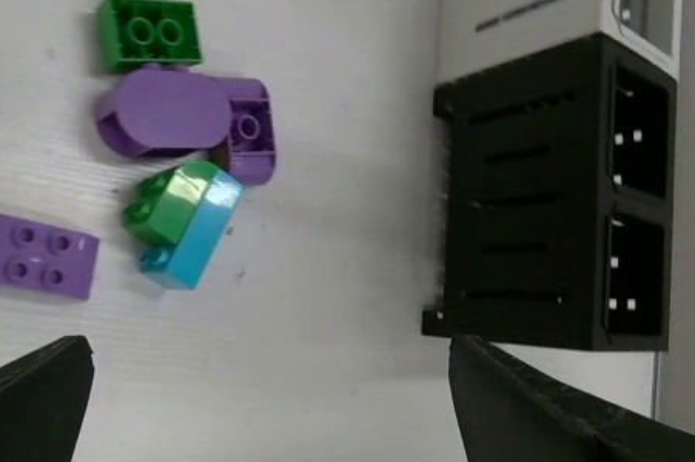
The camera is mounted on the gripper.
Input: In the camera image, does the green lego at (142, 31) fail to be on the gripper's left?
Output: No.
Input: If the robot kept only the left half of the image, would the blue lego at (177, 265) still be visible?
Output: Yes.
